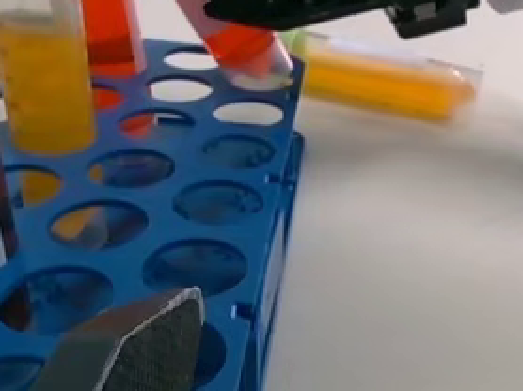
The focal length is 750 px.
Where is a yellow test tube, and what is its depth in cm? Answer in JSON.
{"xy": [367, 76], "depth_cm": 41.9}
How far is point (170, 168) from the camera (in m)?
0.26
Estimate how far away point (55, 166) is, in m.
0.25
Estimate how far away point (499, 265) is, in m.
0.30
